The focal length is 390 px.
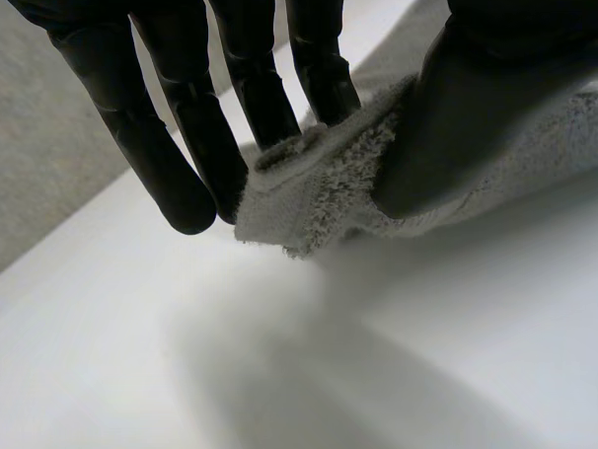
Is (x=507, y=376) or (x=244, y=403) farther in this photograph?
(x=244, y=403)

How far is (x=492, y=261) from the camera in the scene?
0.198 m

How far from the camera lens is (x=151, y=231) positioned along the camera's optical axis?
1.349 feet

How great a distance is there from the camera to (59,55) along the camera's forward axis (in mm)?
548

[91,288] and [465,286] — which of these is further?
[91,288]

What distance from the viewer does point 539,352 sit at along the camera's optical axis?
0.158 metres

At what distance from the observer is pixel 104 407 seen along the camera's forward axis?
0.248 meters

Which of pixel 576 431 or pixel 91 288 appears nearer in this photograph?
pixel 576 431

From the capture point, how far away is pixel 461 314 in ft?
0.608

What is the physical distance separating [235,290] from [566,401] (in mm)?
197

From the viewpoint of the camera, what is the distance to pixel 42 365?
1.044 ft

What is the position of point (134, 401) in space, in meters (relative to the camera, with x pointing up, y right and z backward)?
(-0.111, -0.103, -0.240)

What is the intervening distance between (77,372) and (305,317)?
0.625ft

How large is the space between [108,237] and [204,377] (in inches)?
11.60

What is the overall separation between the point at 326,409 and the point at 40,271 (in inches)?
17.75

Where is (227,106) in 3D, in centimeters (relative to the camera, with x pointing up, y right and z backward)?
(19.6, -11.8, -64.1)

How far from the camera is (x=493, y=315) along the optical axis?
0.178 meters
